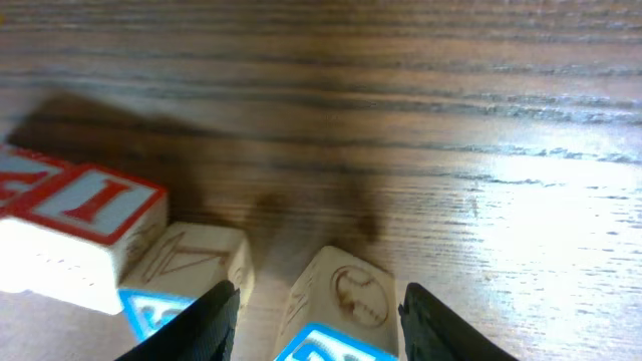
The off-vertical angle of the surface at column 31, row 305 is 90 deg.
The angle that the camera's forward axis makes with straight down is 32 deg.
